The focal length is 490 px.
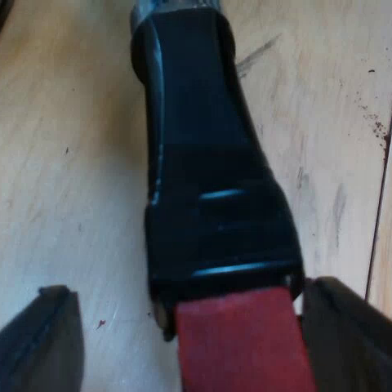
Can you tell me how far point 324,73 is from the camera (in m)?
0.31

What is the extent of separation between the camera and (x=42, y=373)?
0.09 m

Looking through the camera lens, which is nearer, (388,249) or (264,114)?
(388,249)

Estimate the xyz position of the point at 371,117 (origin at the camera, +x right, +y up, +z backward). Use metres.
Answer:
(0.101, 0.045, -0.294)

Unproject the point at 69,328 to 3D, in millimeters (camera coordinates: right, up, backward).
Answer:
(-28, -30, -109)

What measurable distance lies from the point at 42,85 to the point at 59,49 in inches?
1.11

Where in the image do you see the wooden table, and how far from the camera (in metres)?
(33, 204), 0.267 metres

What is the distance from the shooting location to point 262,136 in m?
0.29

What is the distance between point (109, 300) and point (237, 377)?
0.566 ft

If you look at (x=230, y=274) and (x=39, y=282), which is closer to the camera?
(x=230, y=274)

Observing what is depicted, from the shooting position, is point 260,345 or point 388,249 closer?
point 260,345

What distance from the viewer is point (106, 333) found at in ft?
0.79

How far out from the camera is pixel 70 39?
1.029ft

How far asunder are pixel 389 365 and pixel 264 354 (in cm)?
1.9

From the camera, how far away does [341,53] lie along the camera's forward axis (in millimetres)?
312

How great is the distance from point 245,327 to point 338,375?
0.98 inches

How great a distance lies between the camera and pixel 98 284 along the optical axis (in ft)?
0.82

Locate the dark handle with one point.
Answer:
[204,163]

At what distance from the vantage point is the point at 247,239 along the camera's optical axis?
9.4 cm
